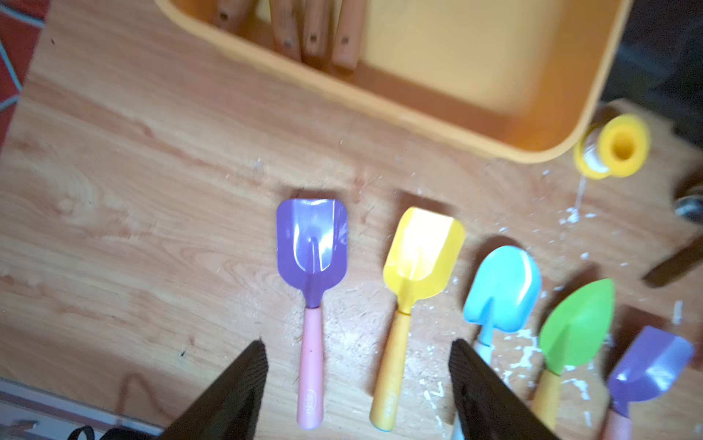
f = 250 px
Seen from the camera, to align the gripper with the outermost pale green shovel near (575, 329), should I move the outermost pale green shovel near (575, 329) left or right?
left
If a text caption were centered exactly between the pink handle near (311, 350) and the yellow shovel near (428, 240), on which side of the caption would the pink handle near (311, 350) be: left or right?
left
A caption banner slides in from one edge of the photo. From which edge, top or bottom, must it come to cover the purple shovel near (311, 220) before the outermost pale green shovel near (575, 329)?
top
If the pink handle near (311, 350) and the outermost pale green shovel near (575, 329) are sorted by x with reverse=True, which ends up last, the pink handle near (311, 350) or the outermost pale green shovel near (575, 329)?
the pink handle
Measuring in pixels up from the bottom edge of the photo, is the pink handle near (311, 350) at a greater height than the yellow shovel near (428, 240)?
no
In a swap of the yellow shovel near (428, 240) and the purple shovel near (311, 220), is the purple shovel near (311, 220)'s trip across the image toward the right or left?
right
